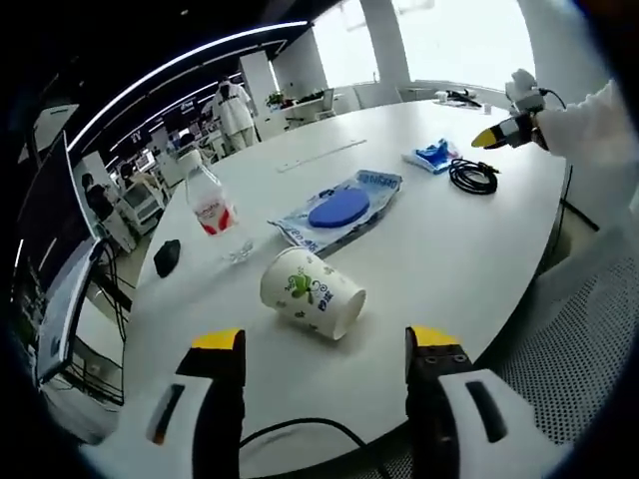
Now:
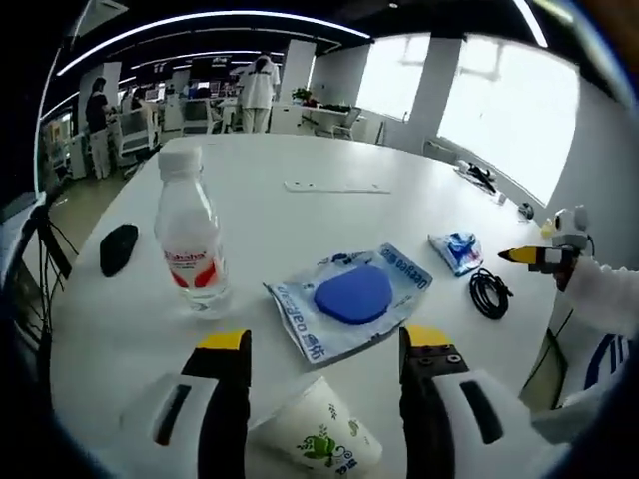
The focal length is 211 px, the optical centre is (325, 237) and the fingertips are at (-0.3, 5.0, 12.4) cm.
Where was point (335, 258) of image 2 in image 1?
[321, 195]
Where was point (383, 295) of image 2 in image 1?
[361, 202]
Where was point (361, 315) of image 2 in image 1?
[343, 216]
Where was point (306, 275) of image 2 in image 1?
[299, 210]
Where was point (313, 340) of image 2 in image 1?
[309, 242]
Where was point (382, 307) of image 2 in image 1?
[361, 209]
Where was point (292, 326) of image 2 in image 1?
[292, 238]
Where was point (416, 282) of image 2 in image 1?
[389, 185]
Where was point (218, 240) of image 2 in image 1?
[223, 193]
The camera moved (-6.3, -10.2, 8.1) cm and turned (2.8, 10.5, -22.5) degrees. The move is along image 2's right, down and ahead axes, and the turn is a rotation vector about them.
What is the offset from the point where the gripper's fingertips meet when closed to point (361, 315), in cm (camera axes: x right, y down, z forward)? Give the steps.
Match in image 1: (343, 216)
Lens distortion: small
With the camera's turn undone = (343, 216) rotated by (-2.8, -10.5, 22.5) degrees = (310, 227)
Shift in y = 227 - 315 = -88 px
Pixels from centre = 227 - 237 = -10 px
Depth = (focal length × move down - pixels from centre × move ahead) / shift = (211 × (-10.2) - (-10) × 8.1) / (-88) = (-2152.2 - (-81)) / (-88) = -2071.2 / (-88) = 23.5 cm
Right of the camera ≈ 4.3 cm
Down from the camera ≈ 9.3 cm
From the fingertips = (right, down, depth) - fingertips = (4.3, 9.3, 23.5) - (-0.3, 5.0, 12.4) = (4.6, 4.3, 11.1) cm
Between the fingers? no
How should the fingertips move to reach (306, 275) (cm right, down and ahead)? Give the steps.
Match in image 1: (299, 210)
Lens distortion: small
With the camera's turn undone = (299, 210) rotated by (-2.8, -10.5, 22.5) degrees = (271, 204)
Shift in y = 204 - 275 = -71 px
Pixels from centre = 204 - 237 = -33 px
Depth = (focal length × move down - pixels from centre × move ahead) / shift = (211 × (-10.2) - (-33) × 8.1) / (-71) = (-2152.2 - (-267.3)) / (-71) = -1884.9 / (-71) = 26.5 cm
Right of the camera ≈ -2.5 cm
Down from the camera ≈ 4.9 cm
From the fingertips = (right, down, depth) - fingertips = (-2.5, 4.9, 26.5) - (-0.3, 5.0, 12.4) = (-2.2, -0.1, 14.1) cm
Between the fingers? no
